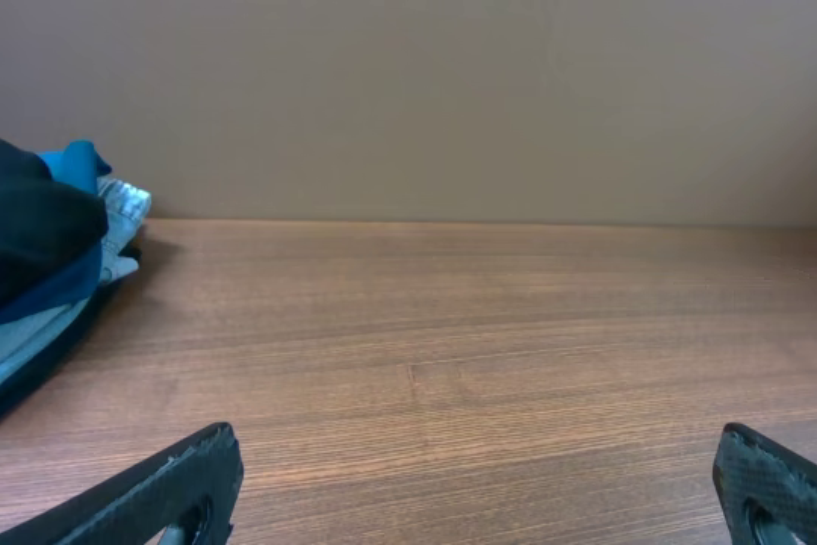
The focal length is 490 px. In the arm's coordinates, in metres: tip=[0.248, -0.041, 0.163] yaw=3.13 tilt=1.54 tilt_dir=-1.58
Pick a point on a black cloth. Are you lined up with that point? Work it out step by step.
Black cloth: pixel (52, 218)
Going straight down, the gripper lands: below the image
Offset right in the image ≈ -0.280 m
Offset up in the image ≈ 0.234 m
Image right, in the arm's axes = (cos(yaw), sin(yaw)) = (cos(3.13), sin(3.13)) = (-1.000, 0.012)
Image up, in the arm's axes = (-sin(yaw), cos(yaw)) = (-0.012, -1.000)
Move = offset right × image right + offset up × image up = -0.280 × (-1.000, 0.012) + 0.234 × (-0.012, -1.000) = (0.277, -0.237) m
New position = tip + move = (0.248, -0.041) + (0.277, -0.237) = (0.525, -0.278) m
Distance to move = √(0.277² + (-0.237)²) = 0.365 m
Lined up (within 0.02 m)? 0.365 ≥ 0.02, so no
